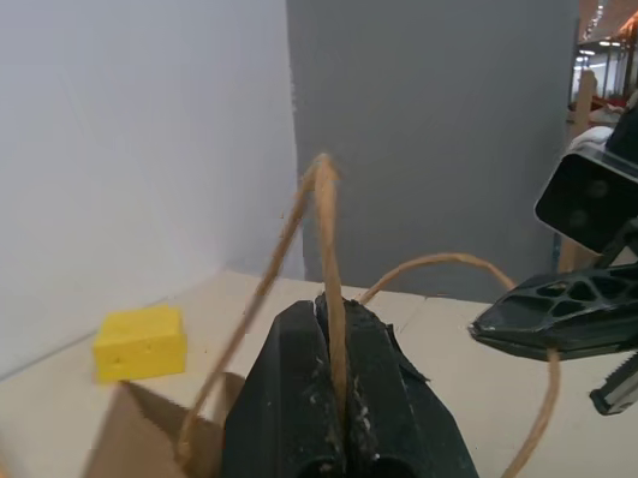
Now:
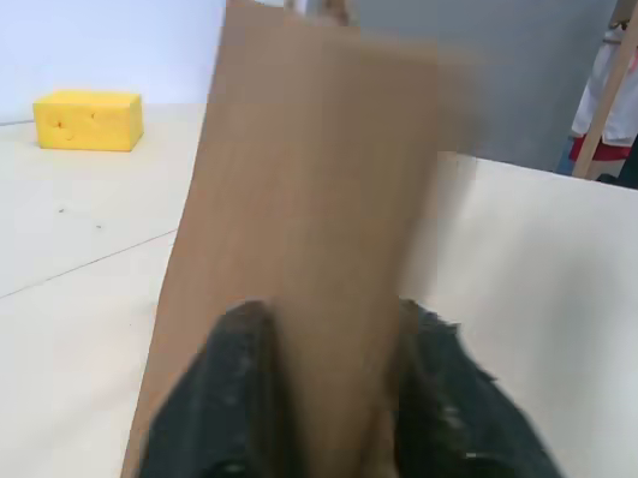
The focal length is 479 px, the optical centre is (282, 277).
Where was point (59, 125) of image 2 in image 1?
[118, 361]
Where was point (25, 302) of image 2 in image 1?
out of view
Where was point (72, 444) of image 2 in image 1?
out of view
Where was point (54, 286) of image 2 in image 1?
out of view
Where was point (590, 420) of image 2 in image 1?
out of view
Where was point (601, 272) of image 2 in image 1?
out of view
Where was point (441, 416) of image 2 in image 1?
on the gripper
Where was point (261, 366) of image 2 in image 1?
on the gripper
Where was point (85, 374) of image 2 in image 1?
out of view
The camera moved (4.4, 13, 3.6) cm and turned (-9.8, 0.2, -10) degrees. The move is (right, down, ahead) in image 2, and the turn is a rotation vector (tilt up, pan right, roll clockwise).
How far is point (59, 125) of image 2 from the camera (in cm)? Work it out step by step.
Same point in image 1: (118, 361)
Lens distortion: small
With the camera's turn undone = (118, 361) rotated by (9.8, -0.2, 10) degrees = (113, 249)
Shift in y = 249 − 125 = 124 px
Pixels from centre = 249 − 277 = -28 px
Depth = (focal length × move down − pixels from centre × move ahead) ÷ shift = (479 × 13 − (-28) × 3.6) ÷ 124 = (6227 − (-100.8)) ÷ 124 = 6327.8 ÷ 124 = 51.0 cm
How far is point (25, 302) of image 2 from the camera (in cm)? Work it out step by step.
Same point in image 1: out of view, so can't triangulate
Estimated depth ≈ 25.9 cm
